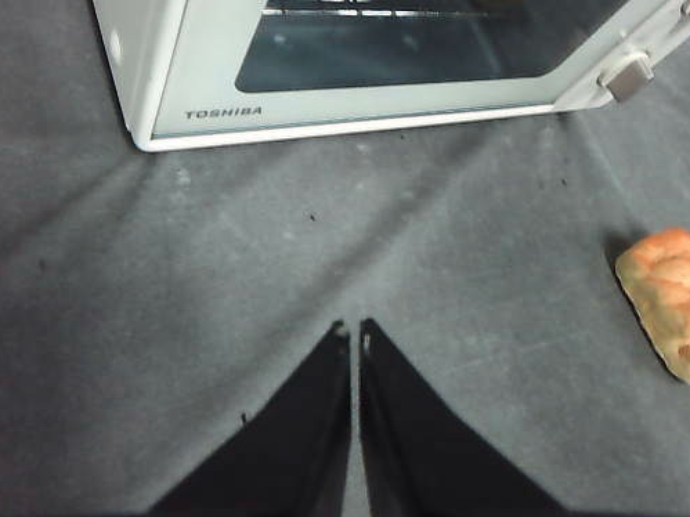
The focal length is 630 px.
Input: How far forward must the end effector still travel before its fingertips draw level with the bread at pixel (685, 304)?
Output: The axial distance from the jaws to the bread at pixel (685, 304) is 24.0 centimeters.
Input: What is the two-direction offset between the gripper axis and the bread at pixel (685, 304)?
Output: To center the bread at pixel (685, 304) on the tool axis, the gripper moves 21.2 centimeters right and 14.1 centimeters down.
